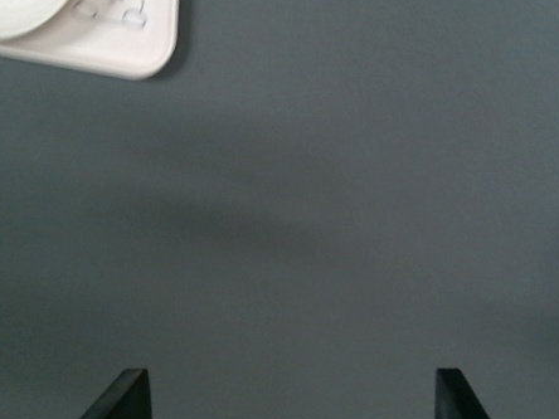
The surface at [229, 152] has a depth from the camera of 15.8 inches.
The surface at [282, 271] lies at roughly 16.7 inches from the camera.
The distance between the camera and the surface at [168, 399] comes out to 19.7 inches.
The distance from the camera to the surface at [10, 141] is 17.5 inches.
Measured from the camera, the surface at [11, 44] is 16.2 inches away.
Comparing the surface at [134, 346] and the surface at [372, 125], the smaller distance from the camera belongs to the surface at [372, 125].
